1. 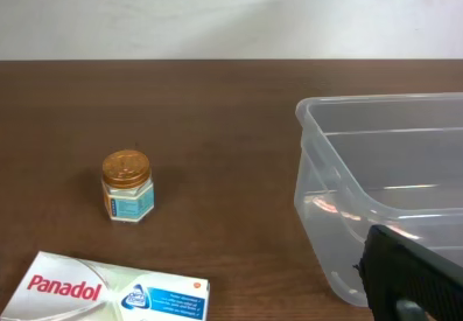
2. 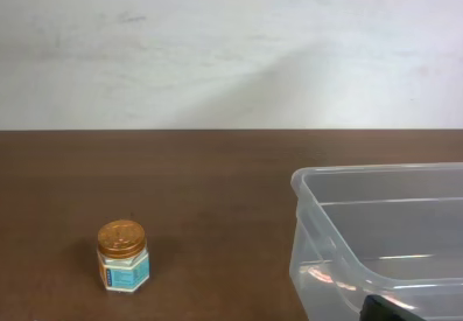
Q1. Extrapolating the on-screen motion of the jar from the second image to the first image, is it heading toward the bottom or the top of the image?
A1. The top.

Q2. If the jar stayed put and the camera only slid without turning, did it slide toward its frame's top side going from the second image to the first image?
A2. No.

